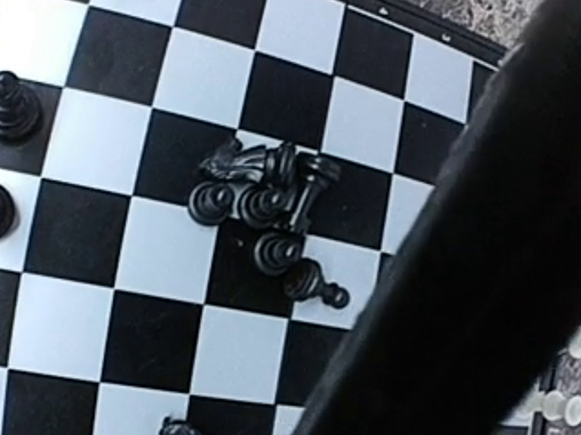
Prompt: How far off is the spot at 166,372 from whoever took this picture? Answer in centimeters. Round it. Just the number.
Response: 21

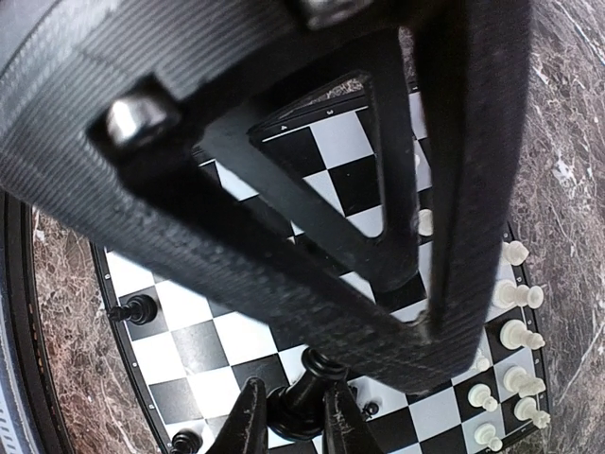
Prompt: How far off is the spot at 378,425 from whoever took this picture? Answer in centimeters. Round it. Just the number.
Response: 17

